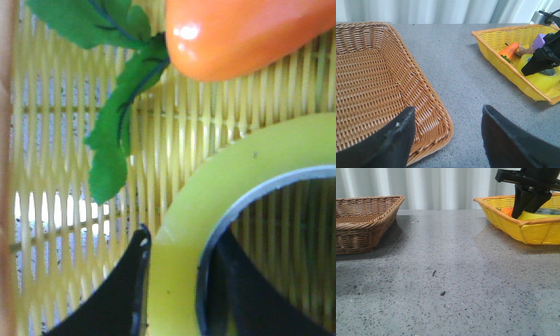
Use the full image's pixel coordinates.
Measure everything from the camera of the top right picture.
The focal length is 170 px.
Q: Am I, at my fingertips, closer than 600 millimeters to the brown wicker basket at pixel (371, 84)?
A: Yes
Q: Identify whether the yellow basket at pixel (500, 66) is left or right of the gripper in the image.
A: Right
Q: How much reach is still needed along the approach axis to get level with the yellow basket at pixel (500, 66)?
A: 32.8 centimeters
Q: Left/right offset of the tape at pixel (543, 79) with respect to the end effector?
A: Right: 23.0 centimeters
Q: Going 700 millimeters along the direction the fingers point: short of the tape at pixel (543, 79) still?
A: No
